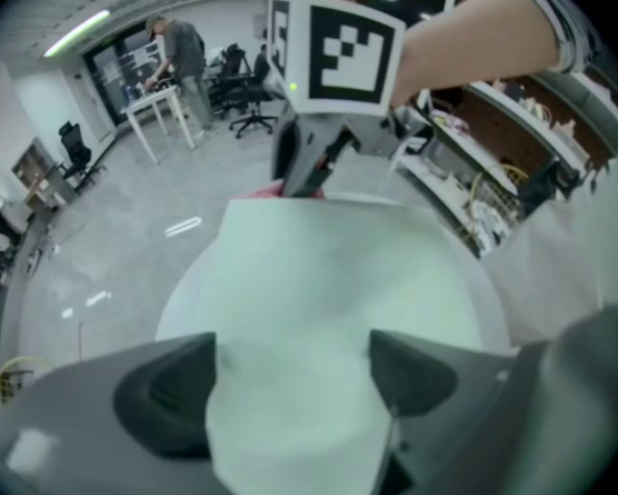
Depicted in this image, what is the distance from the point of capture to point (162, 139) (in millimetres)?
1728

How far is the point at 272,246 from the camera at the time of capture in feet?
0.45

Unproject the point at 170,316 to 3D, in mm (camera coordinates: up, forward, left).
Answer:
(-78, 145, 155)

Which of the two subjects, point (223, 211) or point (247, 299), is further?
point (223, 211)

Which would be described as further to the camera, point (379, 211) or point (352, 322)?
point (379, 211)

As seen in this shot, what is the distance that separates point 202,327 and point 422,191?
1.86 meters

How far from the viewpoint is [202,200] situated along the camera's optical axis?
3.621 feet

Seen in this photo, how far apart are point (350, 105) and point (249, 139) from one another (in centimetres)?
203.6

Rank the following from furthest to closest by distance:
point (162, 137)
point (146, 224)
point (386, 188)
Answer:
point (162, 137) → point (386, 188) → point (146, 224)

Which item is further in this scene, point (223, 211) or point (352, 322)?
point (223, 211)

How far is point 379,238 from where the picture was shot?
0.15 metres

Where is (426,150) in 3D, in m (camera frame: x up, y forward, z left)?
(1.035, 1.493, -1.272)

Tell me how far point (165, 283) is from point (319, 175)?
42.38 inches

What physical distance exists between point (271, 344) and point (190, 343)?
2.08 inches

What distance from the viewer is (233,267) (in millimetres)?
123

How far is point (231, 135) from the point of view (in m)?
1.69

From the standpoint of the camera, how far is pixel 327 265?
0.13 metres

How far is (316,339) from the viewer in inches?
3.99

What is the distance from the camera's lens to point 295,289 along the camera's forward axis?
0.388 ft

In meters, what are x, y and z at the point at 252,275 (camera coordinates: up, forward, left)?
(-0.021, 0.121, 0.042)

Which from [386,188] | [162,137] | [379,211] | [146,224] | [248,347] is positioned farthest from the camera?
[162,137]

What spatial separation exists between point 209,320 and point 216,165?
170.0 cm

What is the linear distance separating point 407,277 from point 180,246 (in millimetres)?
1177
